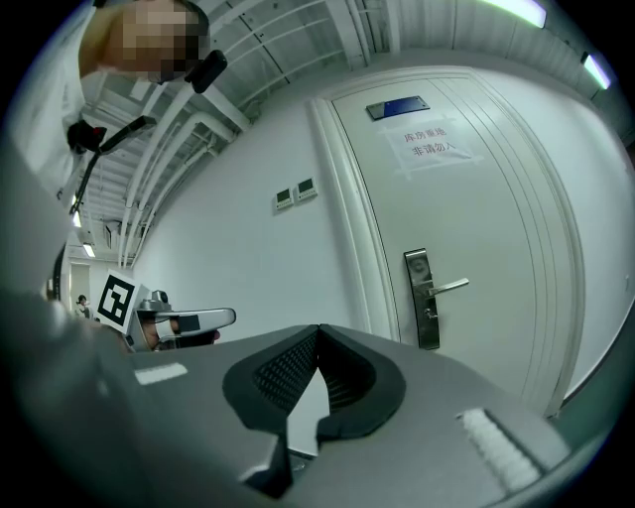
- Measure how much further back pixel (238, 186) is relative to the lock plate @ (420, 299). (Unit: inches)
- 14.6 inches
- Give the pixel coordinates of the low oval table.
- No low oval table visible
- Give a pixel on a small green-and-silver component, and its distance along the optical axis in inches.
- Not in this picture
